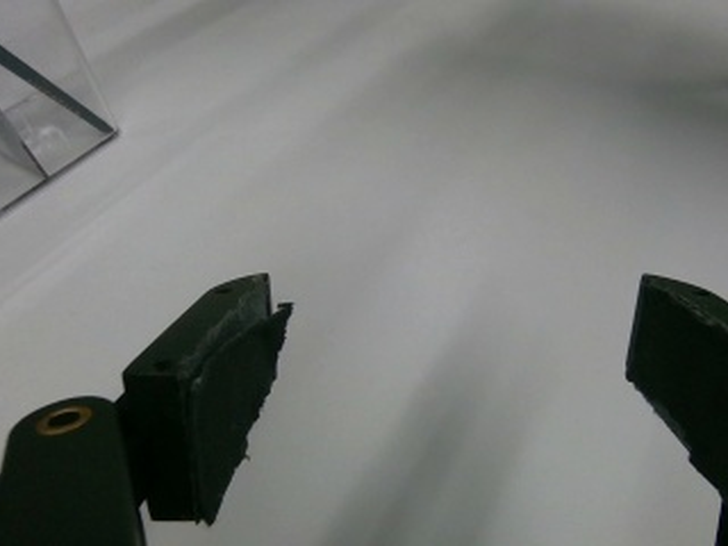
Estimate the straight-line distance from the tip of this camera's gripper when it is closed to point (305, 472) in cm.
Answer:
9.2

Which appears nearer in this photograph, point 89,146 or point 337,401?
point 337,401

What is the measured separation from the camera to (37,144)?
228 millimetres

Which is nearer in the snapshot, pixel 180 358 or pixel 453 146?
pixel 180 358

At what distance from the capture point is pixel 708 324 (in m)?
0.074

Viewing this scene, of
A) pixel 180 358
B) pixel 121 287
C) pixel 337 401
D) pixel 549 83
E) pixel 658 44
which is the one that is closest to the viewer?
pixel 180 358

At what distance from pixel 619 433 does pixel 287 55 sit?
269 millimetres

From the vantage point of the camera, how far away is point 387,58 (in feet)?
0.995

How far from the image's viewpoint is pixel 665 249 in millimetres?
225

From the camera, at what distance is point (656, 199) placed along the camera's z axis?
0.797ft

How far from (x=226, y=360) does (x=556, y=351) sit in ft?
0.508

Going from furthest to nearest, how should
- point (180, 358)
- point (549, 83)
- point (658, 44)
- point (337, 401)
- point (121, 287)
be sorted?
1. point (658, 44)
2. point (549, 83)
3. point (121, 287)
4. point (337, 401)
5. point (180, 358)

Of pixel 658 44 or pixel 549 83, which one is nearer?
pixel 549 83

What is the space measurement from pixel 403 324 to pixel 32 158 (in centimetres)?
17.8

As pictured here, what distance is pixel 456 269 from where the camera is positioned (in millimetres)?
217

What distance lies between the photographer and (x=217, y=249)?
0.222 m

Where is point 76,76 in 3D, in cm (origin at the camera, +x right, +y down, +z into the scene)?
(-12.5, -8.6, 22.7)

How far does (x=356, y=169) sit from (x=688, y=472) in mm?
192

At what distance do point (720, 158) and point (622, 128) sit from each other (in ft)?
0.187

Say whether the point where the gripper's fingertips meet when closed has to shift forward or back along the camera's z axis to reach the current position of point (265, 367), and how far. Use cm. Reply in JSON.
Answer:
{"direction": "back", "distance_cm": 2.0}

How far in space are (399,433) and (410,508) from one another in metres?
0.025

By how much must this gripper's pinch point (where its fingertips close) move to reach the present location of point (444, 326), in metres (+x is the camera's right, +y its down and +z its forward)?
(0.013, 0.014, 0.089)

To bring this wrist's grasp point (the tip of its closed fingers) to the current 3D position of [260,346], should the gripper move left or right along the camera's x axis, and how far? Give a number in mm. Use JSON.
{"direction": "left", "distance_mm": 38}

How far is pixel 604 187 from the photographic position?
246 mm

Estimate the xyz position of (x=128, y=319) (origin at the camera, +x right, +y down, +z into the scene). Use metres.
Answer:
(-0.091, 0.018, 0.202)

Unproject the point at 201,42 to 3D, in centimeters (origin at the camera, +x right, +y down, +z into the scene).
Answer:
(-9.7, -14.0, 30.7)

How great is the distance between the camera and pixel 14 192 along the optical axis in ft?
0.756
